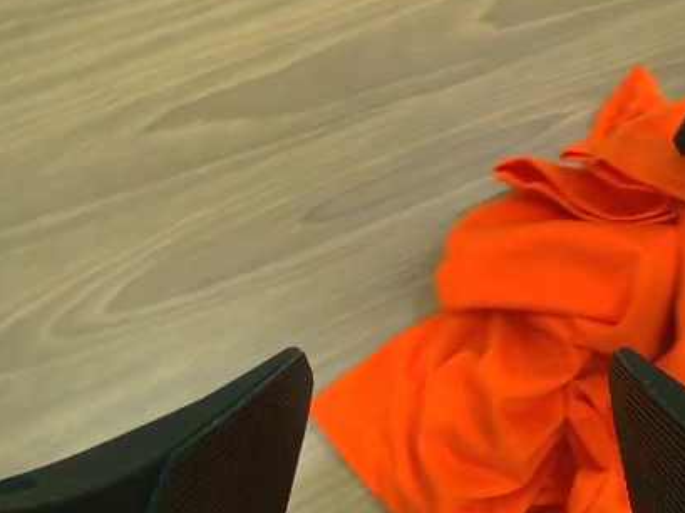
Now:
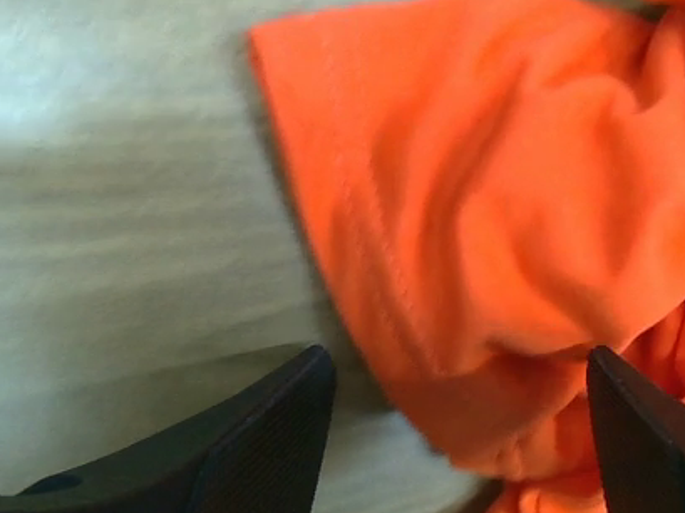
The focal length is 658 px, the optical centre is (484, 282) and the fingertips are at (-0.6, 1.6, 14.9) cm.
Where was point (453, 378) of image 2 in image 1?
out of view
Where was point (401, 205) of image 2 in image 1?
[395, 451]
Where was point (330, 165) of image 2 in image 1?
[362, 446]
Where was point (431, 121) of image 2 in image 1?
[395, 406]
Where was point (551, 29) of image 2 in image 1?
[431, 341]
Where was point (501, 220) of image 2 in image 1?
[437, 439]
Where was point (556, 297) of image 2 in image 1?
[480, 464]
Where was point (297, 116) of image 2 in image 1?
[340, 432]
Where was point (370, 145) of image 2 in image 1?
[374, 429]
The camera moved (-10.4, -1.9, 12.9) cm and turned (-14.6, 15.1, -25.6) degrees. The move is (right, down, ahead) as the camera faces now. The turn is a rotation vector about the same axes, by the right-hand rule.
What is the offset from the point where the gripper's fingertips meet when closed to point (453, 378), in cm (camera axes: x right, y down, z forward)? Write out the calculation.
In image 1: out of view, so can't triangulate
Depth by eye: about 15.0 cm
Right of the camera = (x - centre x) * depth / focal length = (453 - 484) * 15.0 / 658 = -0.7 cm
Down from the camera = (y - centre y) * depth / focal length = (378 - 282) * 15.0 / 658 = 2.2 cm
From the fingertips = (right, down, depth) - fingertips = (-0.7, 2.2, 15.0) - (-0.6, 1.6, 14.9) = (-0.1, 0.6, 0.1) cm
Is that point where the fingertips would close? yes
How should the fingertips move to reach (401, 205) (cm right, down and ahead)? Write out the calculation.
In image 1: (395, 451)
Lens distortion: small
With the camera's turn undone = (395, 451) rotated by (14.6, -15.1, 25.6) degrees = (184, 193)
Shift in x = 184 - 401 = -217 px
Pixels from centre = 184 - 484 = -300 px
Depth = (focal length * move right - pixels from centre * move ahead) / shift = (658 * (-10.4) - (-300) * 12.9) / (-217) = (-6843.2 - (-3870)) / (-217) = -2973.2 / (-217) = 13.7 cm
Right of the camera = (x - centre x) * depth / focal length = (401 - 484) * 13.7 / 658 = -1.7 cm
Down from the camera = (y - centre y) * depth / focal length = (205 - 282) * 13.7 / 658 = -1.6 cm
From the fingertips = (right, down, depth) - fingertips = (-1.7, -1.6, 13.7) - (-0.6, 1.6, 14.9) = (-1.1, -3.2, -1.2) cm
Is that point where the fingertips would close? no
